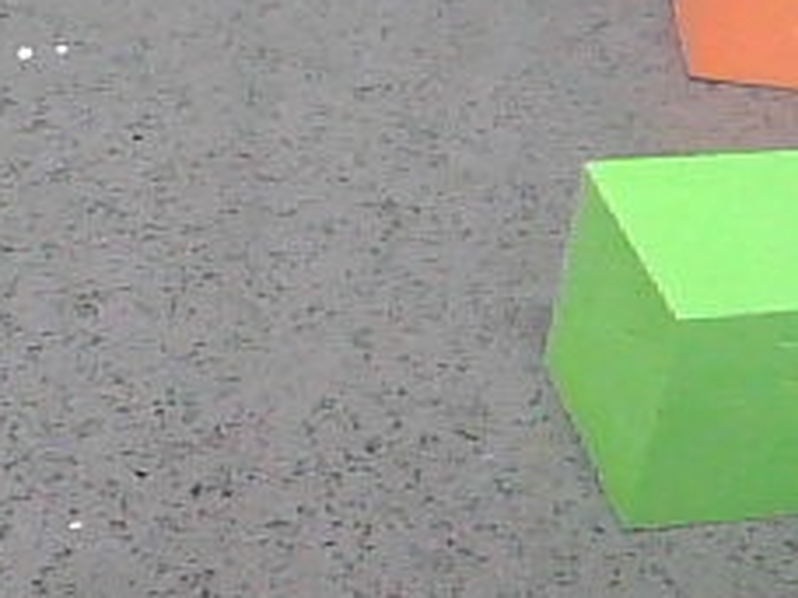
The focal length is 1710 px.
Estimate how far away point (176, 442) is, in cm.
40.4
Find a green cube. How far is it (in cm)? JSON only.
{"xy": [743, 319], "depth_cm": 35.8}
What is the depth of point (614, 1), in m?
0.598
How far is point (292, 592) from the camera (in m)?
0.369
